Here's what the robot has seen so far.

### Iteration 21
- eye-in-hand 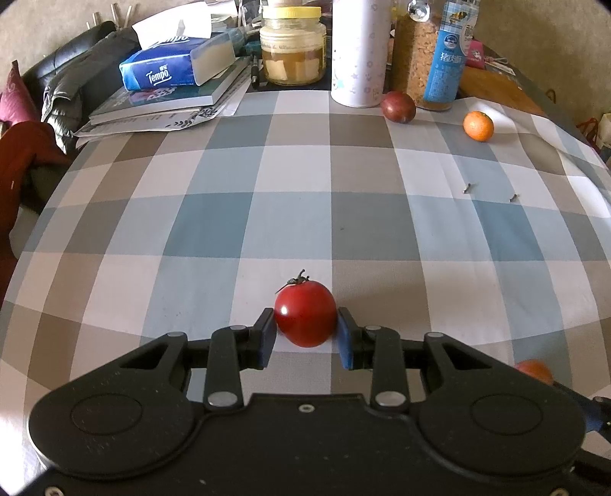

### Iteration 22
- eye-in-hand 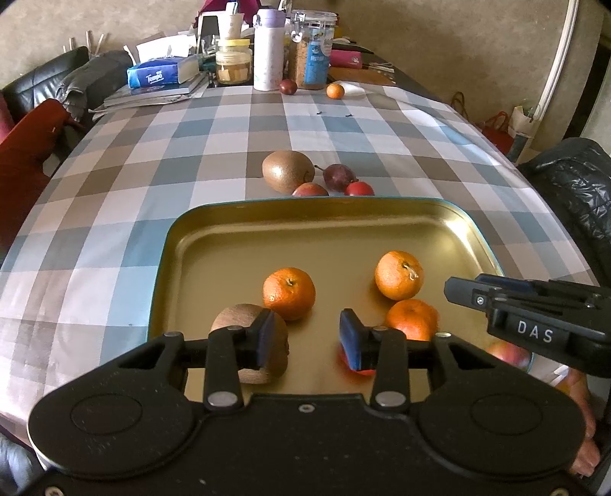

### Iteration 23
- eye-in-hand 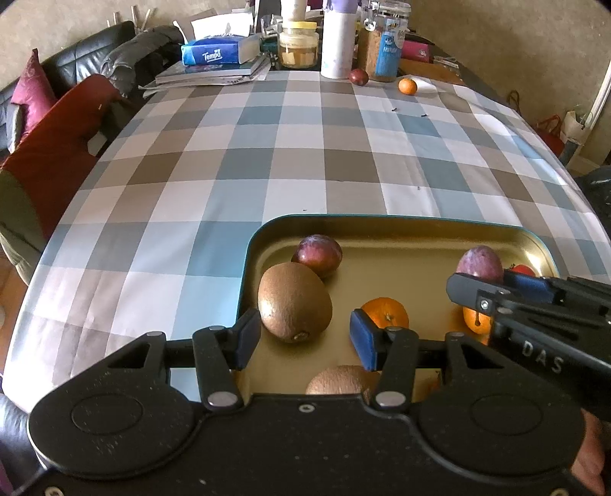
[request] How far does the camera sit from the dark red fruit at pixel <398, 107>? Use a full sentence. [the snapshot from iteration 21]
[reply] The estimated depth of the dark red fruit at pixel <398, 107> from the camera is 27.1 centimeters.
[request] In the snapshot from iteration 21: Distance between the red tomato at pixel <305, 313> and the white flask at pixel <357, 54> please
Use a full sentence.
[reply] The estimated distance from the white flask at pixel <357, 54> to the red tomato at pixel <305, 313> is 27.6 centimeters.
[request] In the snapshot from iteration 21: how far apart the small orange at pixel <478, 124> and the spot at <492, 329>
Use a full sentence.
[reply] The small orange at pixel <478, 124> and the spot at <492, 329> sit about 23.3 centimeters from each other.
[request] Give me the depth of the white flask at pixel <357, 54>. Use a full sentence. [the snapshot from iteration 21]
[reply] The white flask at pixel <357, 54> lies at roughly 25.5 centimeters from the camera.
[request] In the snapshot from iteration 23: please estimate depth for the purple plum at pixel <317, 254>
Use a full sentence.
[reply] The distance from the camera to the purple plum at pixel <317, 254> is 22.3 centimeters.
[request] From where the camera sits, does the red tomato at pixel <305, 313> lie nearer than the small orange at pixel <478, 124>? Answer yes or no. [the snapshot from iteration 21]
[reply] yes
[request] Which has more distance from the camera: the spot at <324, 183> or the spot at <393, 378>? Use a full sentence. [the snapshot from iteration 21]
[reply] Of the spot at <393, 378> and the spot at <324, 183>, the one with the larger depth is the spot at <324, 183>.
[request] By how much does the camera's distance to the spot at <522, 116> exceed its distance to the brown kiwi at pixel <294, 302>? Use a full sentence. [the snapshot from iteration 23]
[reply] Depth-wise, the spot at <522, 116> exceeds the brown kiwi at pixel <294, 302> by 134.8 centimeters.
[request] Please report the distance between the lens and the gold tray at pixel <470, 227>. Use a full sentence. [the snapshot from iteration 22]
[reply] The range from the camera to the gold tray at pixel <470, 227> is 27.9 centimeters.
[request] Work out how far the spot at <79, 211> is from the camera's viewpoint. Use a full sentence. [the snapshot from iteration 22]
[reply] The range from the camera to the spot at <79, 211> is 28.7 centimeters.
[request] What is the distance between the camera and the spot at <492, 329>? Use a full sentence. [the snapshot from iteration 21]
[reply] In camera coordinates, the spot at <492, 329> has a depth of 16.3 centimeters.
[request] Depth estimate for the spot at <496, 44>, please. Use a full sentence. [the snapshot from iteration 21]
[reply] The spot at <496, 44> sits 96.7 centimeters from the camera.
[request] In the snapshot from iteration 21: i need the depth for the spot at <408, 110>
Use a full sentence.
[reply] Looking through the camera, the spot at <408, 110> is about 27.2 centimeters away.
